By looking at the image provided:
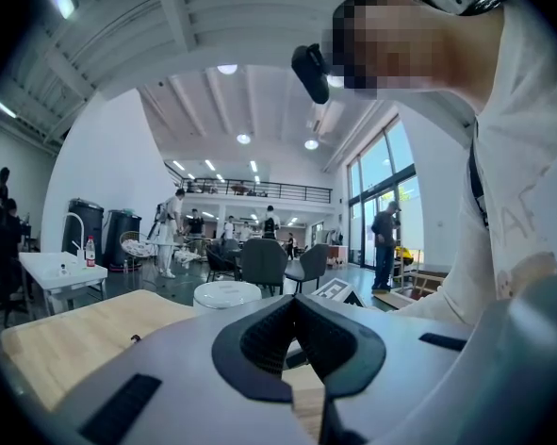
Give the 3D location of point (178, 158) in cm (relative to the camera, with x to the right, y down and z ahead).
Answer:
(-510.7, -322.8, 615.6)

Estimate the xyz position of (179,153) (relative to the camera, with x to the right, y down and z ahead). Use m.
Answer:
(-5.094, -3.536, 6.143)

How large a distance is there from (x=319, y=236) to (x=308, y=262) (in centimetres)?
504.1

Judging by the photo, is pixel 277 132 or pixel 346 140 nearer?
pixel 346 140

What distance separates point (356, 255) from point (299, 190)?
3756 millimetres

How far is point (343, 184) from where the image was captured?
19.303ft

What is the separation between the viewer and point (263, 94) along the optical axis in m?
4.07

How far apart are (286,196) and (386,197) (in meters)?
4.02

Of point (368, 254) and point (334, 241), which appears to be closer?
point (368, 254)

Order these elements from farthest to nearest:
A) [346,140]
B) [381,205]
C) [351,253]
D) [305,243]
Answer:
1. [305,243]
2. [351,253]
3. [346,140]
4. [381,205]

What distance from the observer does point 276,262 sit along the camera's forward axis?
1285mm

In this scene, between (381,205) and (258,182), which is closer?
(381,205)

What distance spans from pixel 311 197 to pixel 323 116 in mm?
3433

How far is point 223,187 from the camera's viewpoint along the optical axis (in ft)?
20.31

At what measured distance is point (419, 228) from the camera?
2413mm

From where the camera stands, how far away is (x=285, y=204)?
618.4 cm

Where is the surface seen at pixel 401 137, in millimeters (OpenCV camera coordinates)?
(3422, -2459, 2859)

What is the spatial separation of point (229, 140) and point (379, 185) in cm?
672.8

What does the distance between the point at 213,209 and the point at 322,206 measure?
4942 mm

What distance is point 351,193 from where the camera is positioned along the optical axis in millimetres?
5853

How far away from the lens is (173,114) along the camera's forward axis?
4.57 metres

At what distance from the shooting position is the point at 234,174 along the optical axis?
6661 millimetres

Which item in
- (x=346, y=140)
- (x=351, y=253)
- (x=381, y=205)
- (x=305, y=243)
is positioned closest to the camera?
(x=381, y=205)
